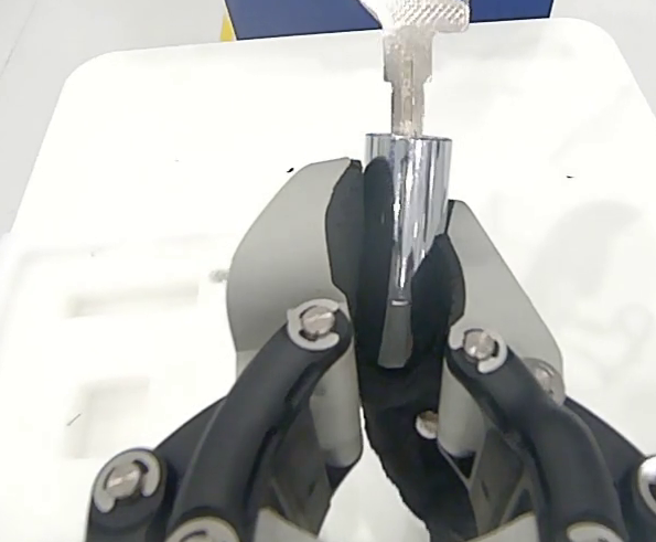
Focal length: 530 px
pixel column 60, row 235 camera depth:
435 millimeters
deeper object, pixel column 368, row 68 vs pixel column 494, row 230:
Pixel column 368, row 68
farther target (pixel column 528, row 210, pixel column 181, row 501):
Pixel column 528, row 210
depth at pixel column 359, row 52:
555 millimeters
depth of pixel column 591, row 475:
69 millimeters
